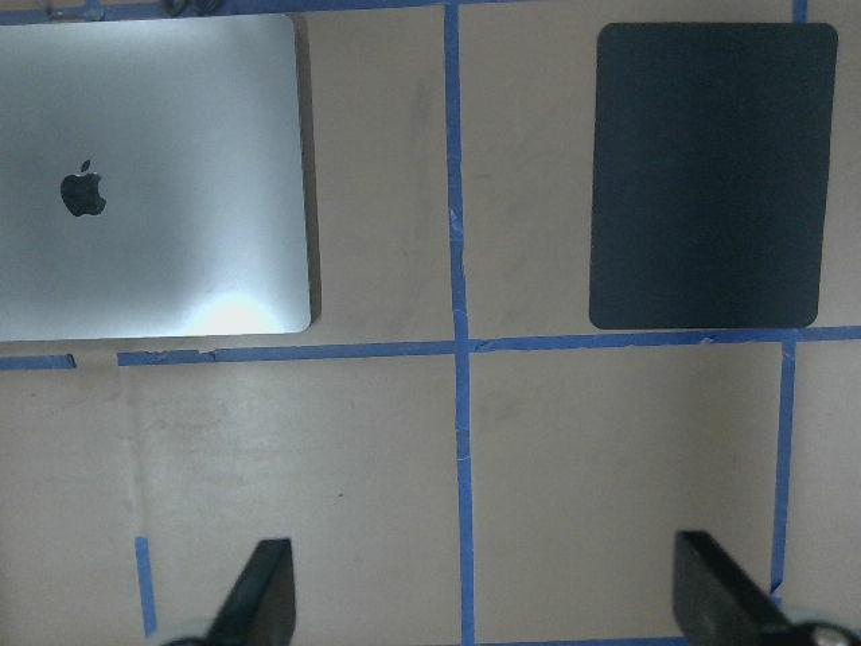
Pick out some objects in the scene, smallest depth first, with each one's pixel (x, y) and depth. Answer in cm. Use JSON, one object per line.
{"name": "silver laptop", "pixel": [151, 171], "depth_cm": 42.9}
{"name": "black mouse pad", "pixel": [712, 141], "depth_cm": 43.1}

